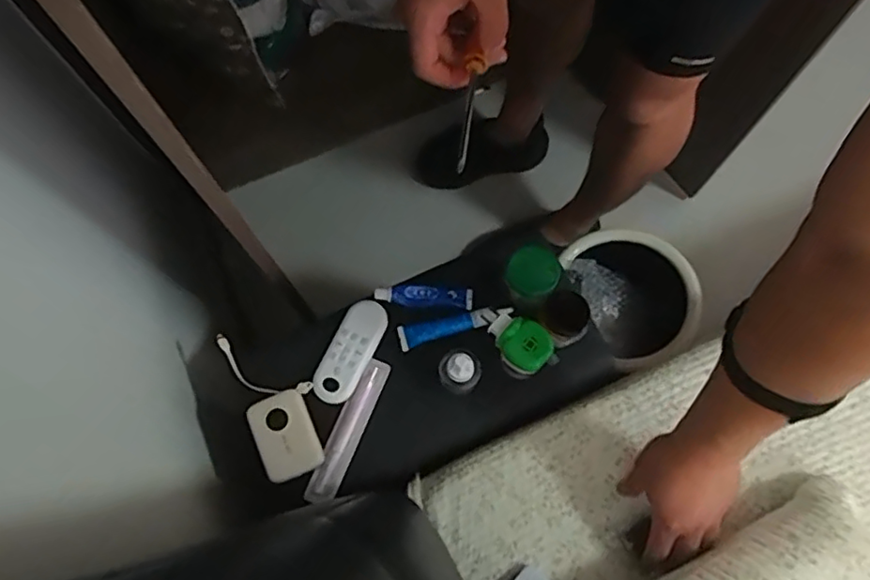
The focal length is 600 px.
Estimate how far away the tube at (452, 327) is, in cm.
67.5
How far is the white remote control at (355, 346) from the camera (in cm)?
67.2
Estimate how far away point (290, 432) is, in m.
0.629
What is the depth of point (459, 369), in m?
0.613
